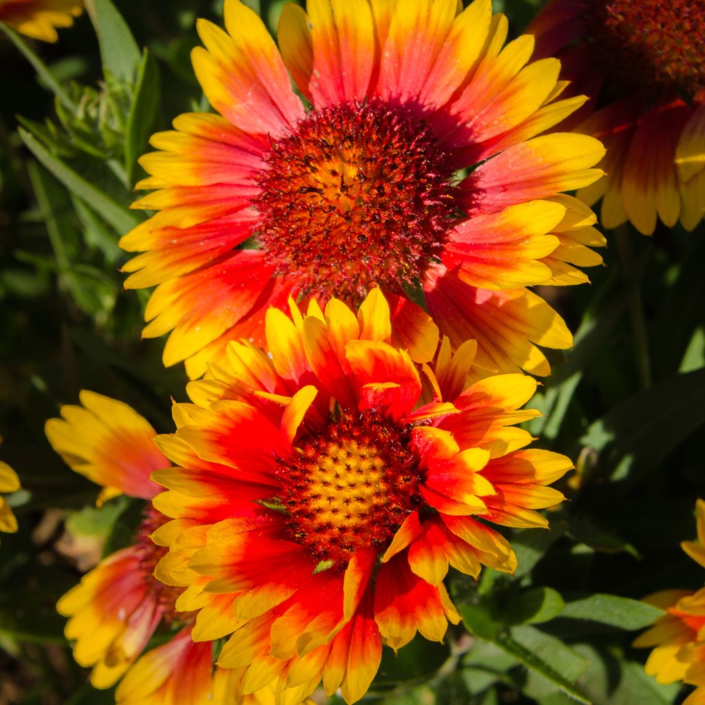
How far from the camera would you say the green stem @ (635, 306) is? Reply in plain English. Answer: Measured from the camera, the green stem @ (635, 306) is 0.23 m away.
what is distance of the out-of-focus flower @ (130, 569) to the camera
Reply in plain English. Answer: By my estimate, the out-of-focus flower @ (130, 569) is 0.23 m from the camera.
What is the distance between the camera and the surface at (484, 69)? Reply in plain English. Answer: The depth at the surface at (484, 69) is 0.20 m.
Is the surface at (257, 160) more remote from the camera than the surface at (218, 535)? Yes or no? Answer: yes
